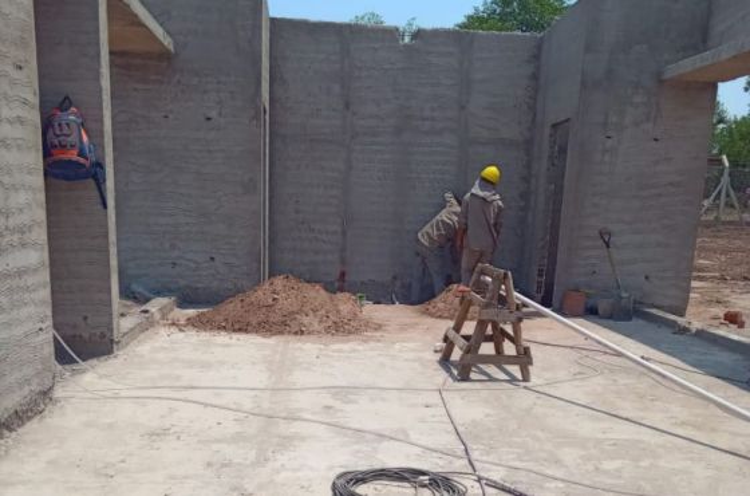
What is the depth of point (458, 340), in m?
5.43
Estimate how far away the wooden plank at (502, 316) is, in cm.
516.0
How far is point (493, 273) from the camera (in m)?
5.39
